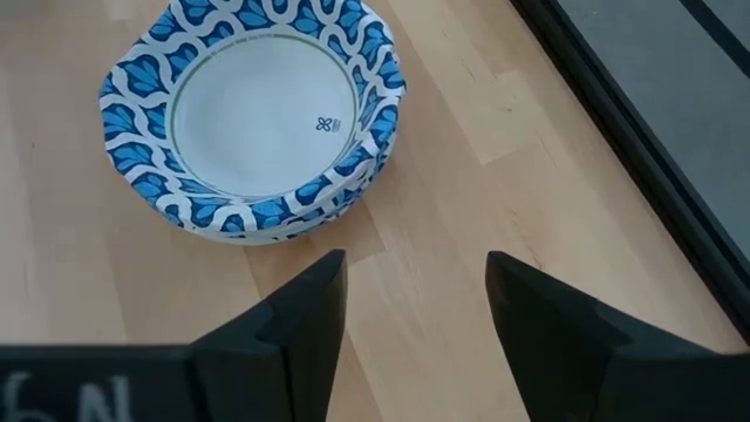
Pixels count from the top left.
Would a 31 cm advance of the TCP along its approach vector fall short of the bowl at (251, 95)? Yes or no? no
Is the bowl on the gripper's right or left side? left
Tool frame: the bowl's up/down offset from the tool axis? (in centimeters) up 3.9 cm
